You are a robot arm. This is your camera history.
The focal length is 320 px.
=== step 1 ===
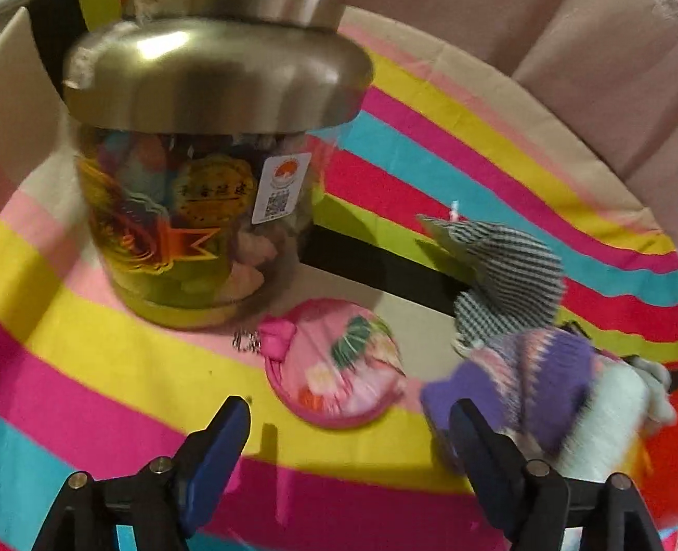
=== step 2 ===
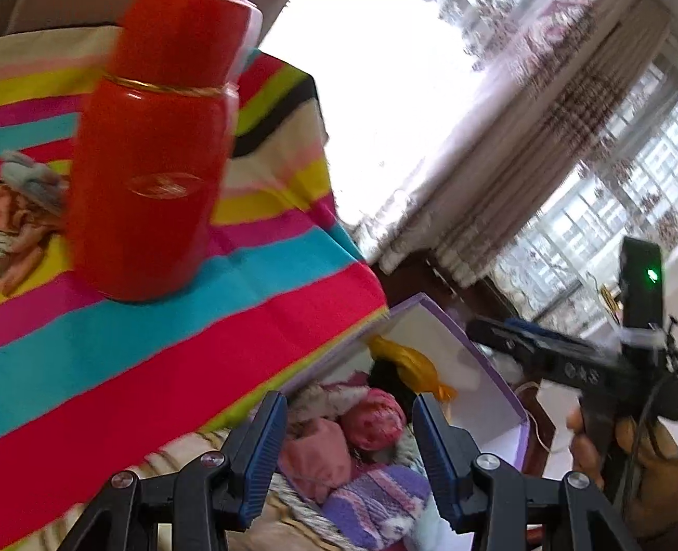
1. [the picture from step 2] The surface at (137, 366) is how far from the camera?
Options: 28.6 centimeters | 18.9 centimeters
18.9 centimeters
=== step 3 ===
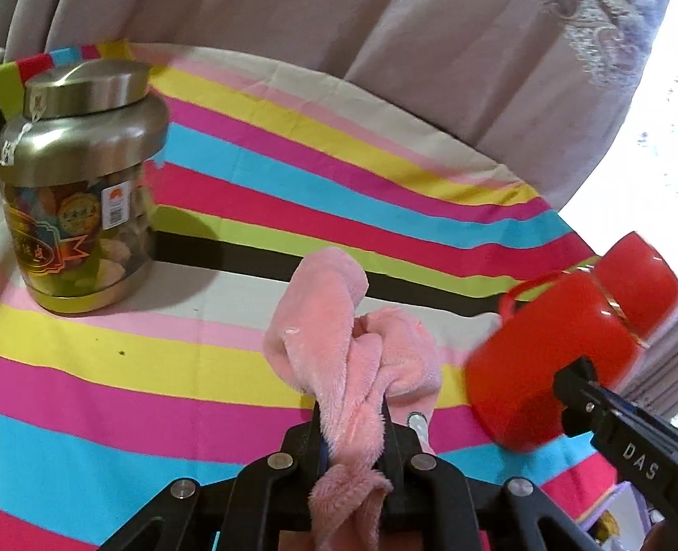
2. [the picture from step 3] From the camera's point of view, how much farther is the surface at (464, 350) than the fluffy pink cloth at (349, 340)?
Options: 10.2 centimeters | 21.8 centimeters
21.8 centimeters
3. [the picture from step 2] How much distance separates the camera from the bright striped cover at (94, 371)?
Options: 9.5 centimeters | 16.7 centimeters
16.7 centimeters
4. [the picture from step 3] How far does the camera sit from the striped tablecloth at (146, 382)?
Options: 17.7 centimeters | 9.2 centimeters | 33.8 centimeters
17.7 centimeters
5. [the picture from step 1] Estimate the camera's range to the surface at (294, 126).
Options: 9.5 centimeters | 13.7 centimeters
9.5 centimeters
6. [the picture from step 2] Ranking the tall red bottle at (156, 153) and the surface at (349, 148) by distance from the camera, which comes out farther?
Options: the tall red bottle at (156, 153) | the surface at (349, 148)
the surface at (349, 148)
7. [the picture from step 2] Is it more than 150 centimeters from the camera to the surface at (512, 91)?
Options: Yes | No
No
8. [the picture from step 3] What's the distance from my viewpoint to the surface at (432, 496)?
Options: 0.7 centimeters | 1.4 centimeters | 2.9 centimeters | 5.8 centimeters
5.8 centimeters
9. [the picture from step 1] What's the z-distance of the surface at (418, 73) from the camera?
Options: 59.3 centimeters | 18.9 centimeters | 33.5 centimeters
33.5 centimeters
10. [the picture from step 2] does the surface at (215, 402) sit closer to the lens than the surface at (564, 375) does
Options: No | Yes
No
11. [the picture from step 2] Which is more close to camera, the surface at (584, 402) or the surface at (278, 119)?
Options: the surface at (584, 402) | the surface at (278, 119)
the surface at (584, 402)
